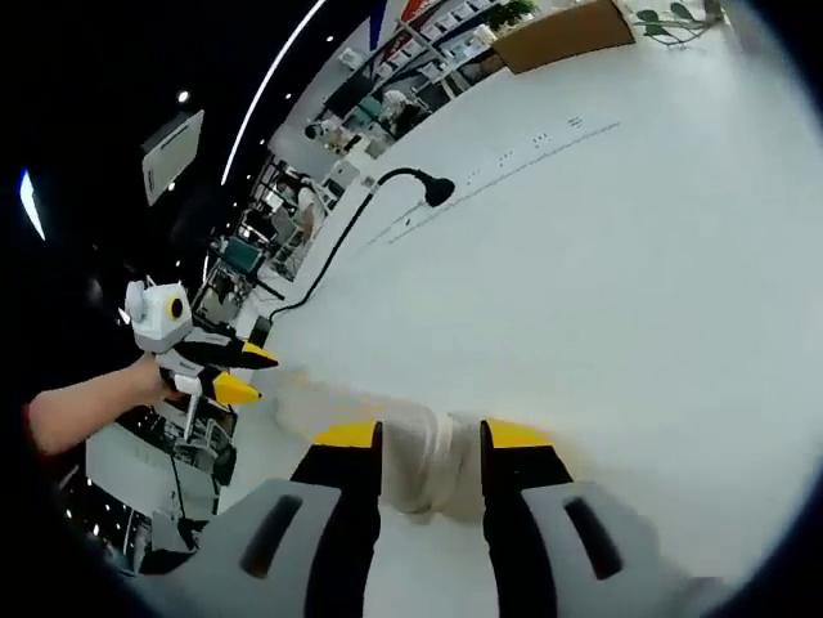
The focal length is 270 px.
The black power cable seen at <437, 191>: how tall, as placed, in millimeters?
Approx. 24 millimeters
